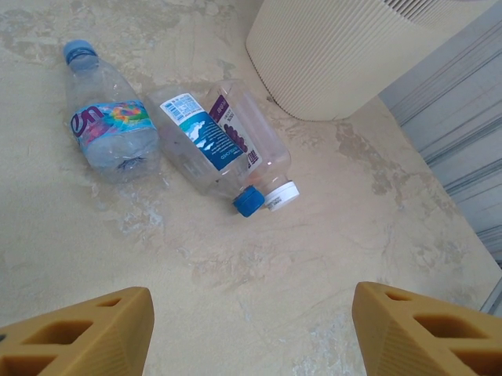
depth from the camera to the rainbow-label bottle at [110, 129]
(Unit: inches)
10.5 inches.
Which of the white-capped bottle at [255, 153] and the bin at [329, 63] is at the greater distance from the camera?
The bin.
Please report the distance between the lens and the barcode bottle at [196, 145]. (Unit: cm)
30.3 centimetres.
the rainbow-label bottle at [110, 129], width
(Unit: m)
0.070 metres.
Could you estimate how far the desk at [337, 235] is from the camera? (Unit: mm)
411 millimetres.
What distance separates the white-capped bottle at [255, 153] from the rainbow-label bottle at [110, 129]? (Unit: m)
0.144 metres.
